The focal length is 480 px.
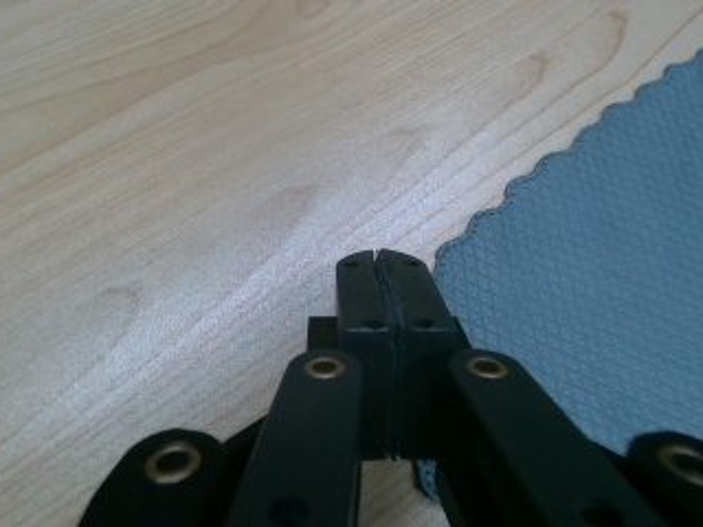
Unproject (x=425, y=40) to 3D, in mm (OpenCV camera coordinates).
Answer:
(22, -68, 147)

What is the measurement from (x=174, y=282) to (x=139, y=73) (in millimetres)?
67

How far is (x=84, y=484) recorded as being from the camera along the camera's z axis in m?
0.096

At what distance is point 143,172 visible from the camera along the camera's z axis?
0.409 ft

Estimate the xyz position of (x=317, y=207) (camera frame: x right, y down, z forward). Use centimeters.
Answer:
(-0.9, -1.4, 12.4)

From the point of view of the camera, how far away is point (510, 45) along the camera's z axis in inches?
5.82

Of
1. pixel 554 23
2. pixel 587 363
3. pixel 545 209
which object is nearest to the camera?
pixel 587 363

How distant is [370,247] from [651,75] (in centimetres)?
10.3

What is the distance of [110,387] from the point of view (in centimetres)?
10.4

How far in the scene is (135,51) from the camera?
14.0 centimetres

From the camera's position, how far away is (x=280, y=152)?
129 millimetres

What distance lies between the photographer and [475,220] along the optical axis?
118 mm

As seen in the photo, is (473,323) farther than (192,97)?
No

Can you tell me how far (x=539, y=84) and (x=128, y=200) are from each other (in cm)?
12.1

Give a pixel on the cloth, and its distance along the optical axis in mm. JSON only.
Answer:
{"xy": [631, 286], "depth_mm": 117}

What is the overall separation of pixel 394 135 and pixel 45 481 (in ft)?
0.385

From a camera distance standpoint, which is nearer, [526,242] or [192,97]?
[526,242]

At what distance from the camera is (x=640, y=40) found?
0.151m
